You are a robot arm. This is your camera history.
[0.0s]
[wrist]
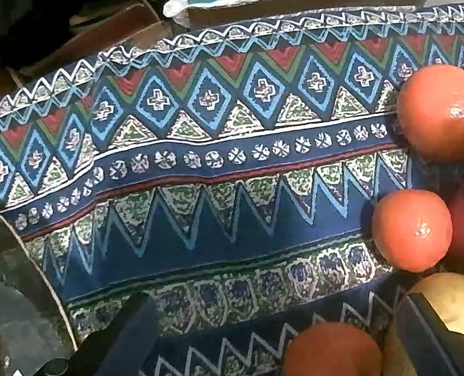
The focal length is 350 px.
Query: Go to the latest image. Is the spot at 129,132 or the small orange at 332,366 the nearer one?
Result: small orange at 332,366
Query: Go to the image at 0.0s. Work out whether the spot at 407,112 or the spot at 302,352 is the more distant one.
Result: spot at 407,112
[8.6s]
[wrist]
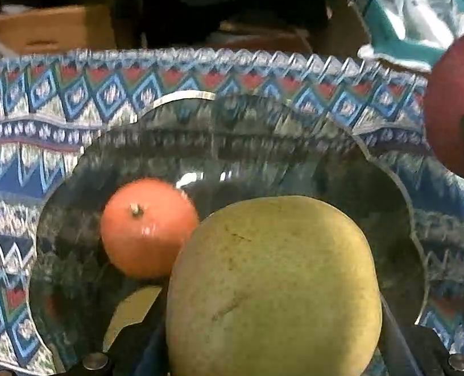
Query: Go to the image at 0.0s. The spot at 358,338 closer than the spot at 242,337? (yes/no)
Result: yes
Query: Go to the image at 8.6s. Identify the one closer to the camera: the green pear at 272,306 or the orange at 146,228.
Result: green pear
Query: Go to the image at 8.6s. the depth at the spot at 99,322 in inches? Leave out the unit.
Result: 8.5
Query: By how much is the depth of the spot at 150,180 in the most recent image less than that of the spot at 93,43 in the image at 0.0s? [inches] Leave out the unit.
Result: 14.7
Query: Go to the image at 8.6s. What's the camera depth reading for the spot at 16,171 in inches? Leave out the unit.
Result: 10.2
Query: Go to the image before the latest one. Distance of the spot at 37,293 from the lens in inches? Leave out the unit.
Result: 6.8
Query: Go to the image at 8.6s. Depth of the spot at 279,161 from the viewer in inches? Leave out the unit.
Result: 10.3
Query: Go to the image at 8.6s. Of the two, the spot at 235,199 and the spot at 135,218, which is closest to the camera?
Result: spot at 135,218
